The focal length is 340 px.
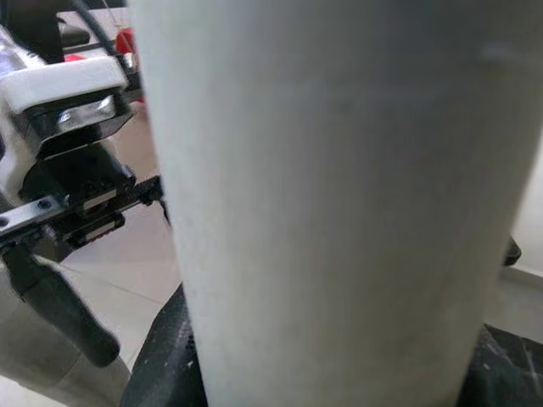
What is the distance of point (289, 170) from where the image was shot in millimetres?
51

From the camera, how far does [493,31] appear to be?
46 mm

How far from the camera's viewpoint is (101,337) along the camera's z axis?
0.505 feet

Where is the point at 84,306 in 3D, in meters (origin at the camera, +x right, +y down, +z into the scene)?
(-0.091, 0.051, 0.166)

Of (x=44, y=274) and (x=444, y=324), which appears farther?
(x=44, y=274)

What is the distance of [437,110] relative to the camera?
0.048 m

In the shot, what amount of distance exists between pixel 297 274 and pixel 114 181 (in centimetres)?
16.0

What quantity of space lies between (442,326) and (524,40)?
0.047 m

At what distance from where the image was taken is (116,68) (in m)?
0.140

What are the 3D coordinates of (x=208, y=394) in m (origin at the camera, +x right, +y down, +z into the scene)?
(-0.012, 0.037, 0.065)

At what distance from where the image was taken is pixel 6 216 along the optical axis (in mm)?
161

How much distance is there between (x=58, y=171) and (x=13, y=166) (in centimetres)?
1.8

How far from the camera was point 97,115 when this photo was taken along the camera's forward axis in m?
0.137

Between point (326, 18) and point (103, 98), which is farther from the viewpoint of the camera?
point (103, 98)

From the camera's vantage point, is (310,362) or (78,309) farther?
(78,309)

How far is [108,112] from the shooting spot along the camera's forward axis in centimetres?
13.8

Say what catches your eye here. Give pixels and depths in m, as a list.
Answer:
- leg (338, 203): 0.052 m
